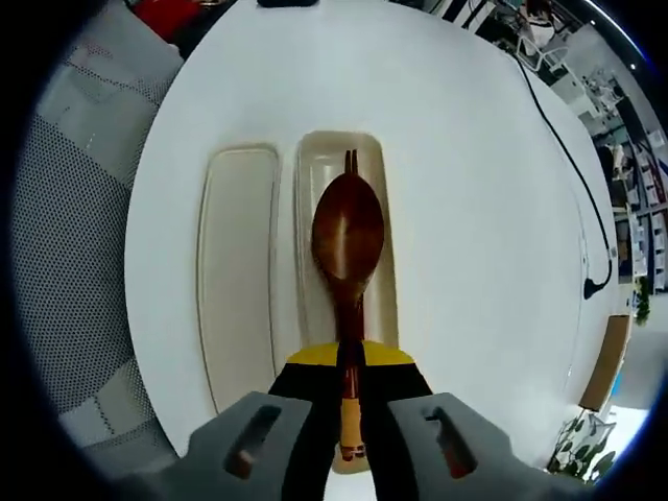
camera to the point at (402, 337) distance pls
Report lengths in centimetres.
13.6 centimetres
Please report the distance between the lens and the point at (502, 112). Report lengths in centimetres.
19.6 centimetres
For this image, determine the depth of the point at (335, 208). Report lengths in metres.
0.124 metres
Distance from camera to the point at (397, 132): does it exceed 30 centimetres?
No
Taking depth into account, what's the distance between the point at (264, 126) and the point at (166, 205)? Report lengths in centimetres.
9.4 centimetres
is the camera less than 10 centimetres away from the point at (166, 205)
No
